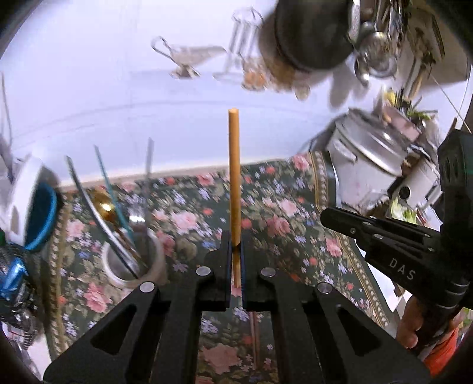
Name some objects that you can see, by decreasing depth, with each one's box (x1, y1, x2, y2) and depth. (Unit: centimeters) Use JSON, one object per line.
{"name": "green floral placemat", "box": [47, 152, 388, 384], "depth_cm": 47.0}
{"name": "metal ladle", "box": [354, 56, 370, 87], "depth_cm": 30.0}
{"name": "teal utensil", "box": [94, 145, 135, 246], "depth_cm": 21.6}
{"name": "gold spoon", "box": [91, 190, 148, 269], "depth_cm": 20.3}
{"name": "white ceramic cup", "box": [101, 228, 167, 289], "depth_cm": 18.6}

